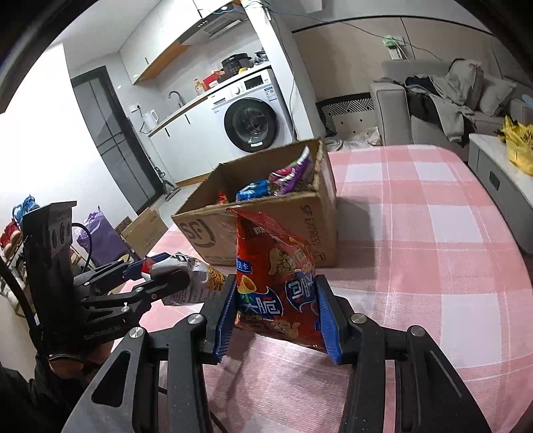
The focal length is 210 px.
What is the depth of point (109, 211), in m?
1.463
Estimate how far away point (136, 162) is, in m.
2.379
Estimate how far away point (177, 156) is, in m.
2.506
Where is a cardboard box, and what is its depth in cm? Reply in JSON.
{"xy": [143, 233], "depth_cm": 143.1}
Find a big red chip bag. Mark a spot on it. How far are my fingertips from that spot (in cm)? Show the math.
Where the fingertips would meet: pixel (277, 287), depth ~ 12.9 cm
Big red chip bag: pixel (278, 305), depth ~ 10.6 cm
Ahead = object depth - fingertip depth = 10.6 - 12.9 = -2.3 cm
Right of the fingertips ~ 0.0 cm
Down from the fingertips ~ 0.4 cm
Distance = sqrt(ahead**2 + right**2 + down**2) = sqrt((-2.3)**2 + 0.0**2 + 0.4**2) = 2.3 cm
